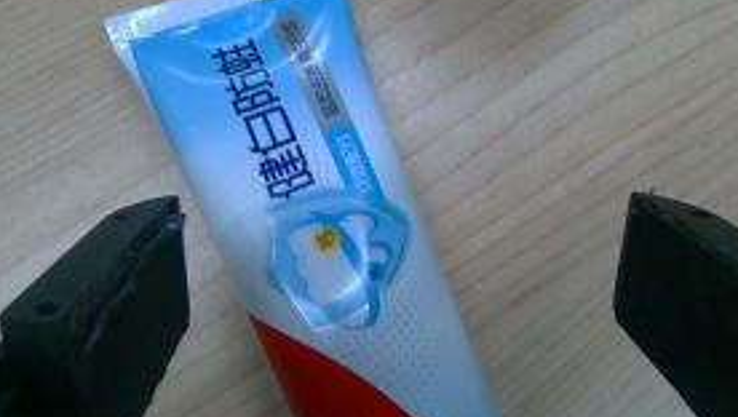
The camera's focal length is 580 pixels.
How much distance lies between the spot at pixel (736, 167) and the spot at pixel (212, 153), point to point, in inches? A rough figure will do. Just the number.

5

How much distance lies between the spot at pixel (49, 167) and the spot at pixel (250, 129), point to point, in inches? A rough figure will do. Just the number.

2

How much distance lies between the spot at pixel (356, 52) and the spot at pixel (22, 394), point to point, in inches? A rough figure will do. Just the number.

4

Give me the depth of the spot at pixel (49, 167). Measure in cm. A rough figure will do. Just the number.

14

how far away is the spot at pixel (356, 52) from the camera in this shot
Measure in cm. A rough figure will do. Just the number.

14

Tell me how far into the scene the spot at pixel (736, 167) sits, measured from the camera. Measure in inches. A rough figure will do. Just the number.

6

